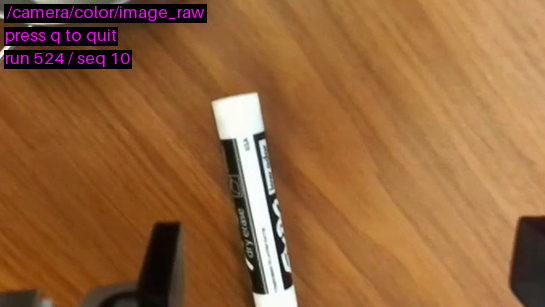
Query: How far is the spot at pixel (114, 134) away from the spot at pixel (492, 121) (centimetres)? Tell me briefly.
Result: approx 15.5 cm
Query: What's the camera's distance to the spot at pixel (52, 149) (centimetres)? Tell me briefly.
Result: Close to 25.5 cm.
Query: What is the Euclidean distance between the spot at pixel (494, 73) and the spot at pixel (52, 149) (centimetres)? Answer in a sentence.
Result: They're about 18.5 cm apart.
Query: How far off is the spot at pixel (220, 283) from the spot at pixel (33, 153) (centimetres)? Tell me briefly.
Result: ~9.7 cm
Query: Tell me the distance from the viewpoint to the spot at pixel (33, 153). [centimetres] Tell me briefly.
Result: Around 25.5 cm.
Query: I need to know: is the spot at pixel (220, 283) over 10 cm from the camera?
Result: Yes
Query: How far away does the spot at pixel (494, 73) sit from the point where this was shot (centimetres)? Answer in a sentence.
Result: The camera is 25.1 cm from the spot at pixel (494, 73).
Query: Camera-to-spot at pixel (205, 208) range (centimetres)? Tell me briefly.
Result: Estimated at 25.8 cm.
